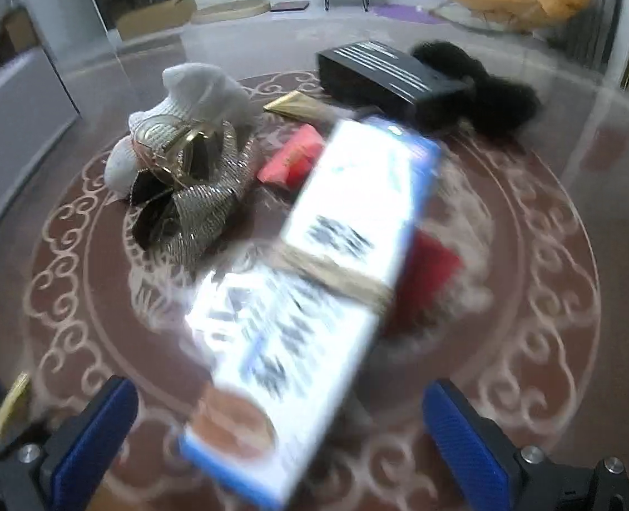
the depth at the spot at (339, 307)? Tell me briefly.

10.6 centimeters, roughly.

How far off is the spot at (500, 239) from whoever took this picture? Tell me briefly.

Close to 16.4 centimeters.

Compute the depth difference, the spot at (87, 169) minus the spot at (519, 326). Tell me briefly.

By about 9.4 centimeters.

What depth does the camera see the spot at (281, 350) at? Tell me briefly.

Close to 10.4 centimeters.

Give me the range from the camera to the spot at (454, 400). Answer in a sentence.

The camera is 9.2 centimeters from the spot at (454, 400).

I need the actual distance from the spot at (87, 169) to the spot at (519, 326), not the on-screen one. Tell me briefly.

Around 31.4 centimeters.

